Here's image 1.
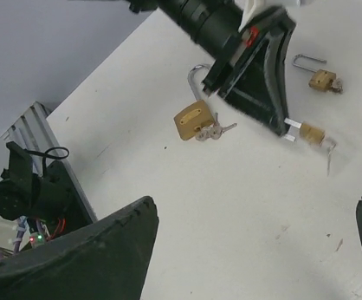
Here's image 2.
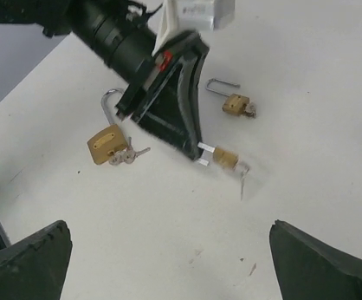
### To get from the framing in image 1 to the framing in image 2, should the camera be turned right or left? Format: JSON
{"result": "right"}

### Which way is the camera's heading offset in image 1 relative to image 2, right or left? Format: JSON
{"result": "left"}

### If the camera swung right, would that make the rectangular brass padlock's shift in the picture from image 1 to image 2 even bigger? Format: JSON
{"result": "yes"}

